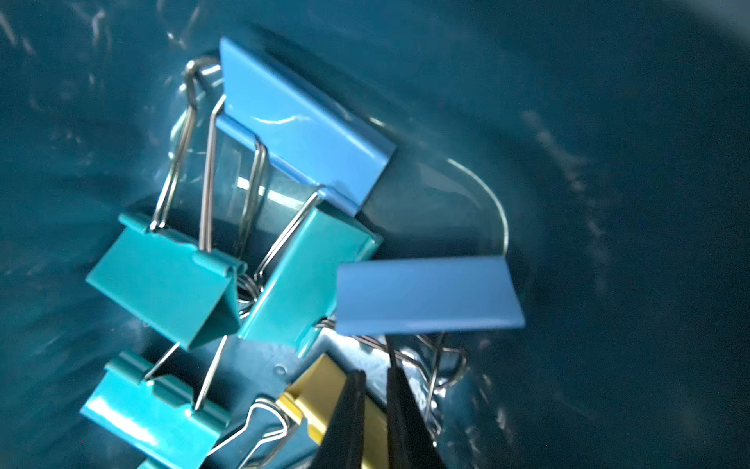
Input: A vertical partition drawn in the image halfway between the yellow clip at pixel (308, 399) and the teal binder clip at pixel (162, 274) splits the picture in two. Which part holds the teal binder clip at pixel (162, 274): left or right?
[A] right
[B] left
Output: [B]
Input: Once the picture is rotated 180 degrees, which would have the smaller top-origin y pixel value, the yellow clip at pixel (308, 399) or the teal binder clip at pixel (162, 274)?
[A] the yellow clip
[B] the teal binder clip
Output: [A]
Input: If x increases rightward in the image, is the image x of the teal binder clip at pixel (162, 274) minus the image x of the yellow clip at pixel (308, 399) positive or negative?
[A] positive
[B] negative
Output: [B]
